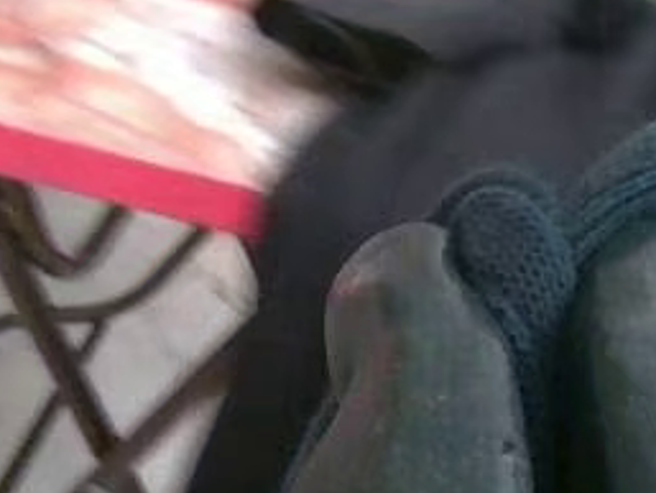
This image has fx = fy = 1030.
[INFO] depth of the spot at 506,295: 81 millimeters.
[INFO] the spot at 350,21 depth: 333 millimeters.
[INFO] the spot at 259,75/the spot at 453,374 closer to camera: The spot at 453,374.
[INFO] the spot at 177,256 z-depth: 946 millimeters.
